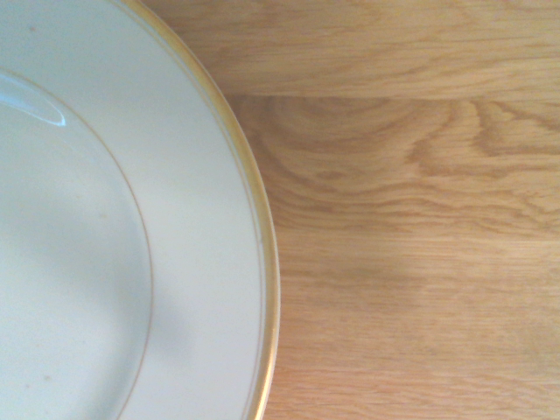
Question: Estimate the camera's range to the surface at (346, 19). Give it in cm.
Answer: ~19.9 centimetres

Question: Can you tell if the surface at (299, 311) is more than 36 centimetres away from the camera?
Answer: no

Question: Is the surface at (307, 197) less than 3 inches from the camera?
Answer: no

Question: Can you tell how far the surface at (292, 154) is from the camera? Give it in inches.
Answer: ~7.8 inches

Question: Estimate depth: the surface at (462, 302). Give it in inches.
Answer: ~7.7 inches

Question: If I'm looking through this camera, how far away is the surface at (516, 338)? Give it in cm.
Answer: ~19.4 centimetres

